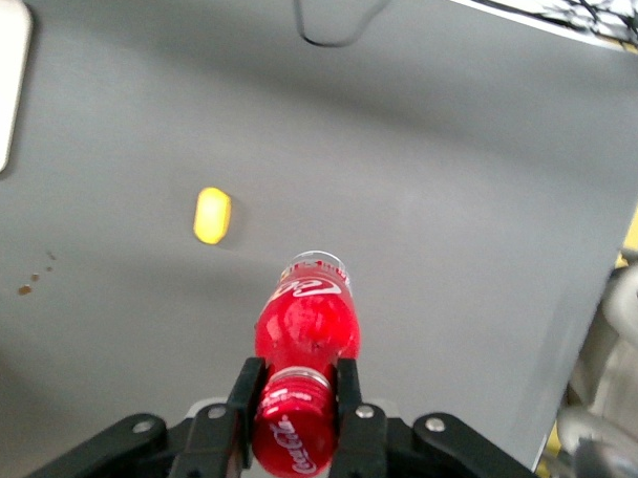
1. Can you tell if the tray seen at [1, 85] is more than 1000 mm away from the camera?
Nope.
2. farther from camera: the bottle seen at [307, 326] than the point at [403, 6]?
Nope.
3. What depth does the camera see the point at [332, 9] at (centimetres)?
58.6
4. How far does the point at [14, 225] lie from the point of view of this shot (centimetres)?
62.3
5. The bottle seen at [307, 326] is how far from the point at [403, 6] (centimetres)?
58.0
